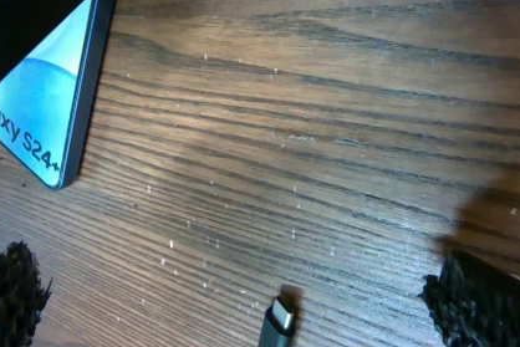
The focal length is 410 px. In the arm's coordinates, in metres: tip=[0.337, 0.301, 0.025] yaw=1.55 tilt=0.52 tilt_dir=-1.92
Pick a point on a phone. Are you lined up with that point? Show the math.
Phone: pixel (31, 111)
Spot straight below the gripper: (299, 208)
Error right in the picture ≈ -0.116 m
Error up in the picture ≈ 0.018 m
Picture right, in the arm's axes = (cos(yaw), sin(yaw)) = (cos(1.55), sin(1.55)) = (0.021, 1.000)
Picture up, in the arm's axes = (-sin(yaw), cos(yaw)) = (-1.000, 0.021)
Move = error right × picture right + error up × picture up = -0.116 × (0.021, 1.000) + 0.018 × (-1.000, 0.021) = (-0.020, -0.116) m
Goal = tip + move = (0.337, 0.301) + (-0.020, -0.116) = (0.317, 0.185) m
Length of the move = √((-0.020)² + (-0.116)²) = 0.118 m
Lined up (within 0.02 m)? 0.118 ≥ 0.02, so no
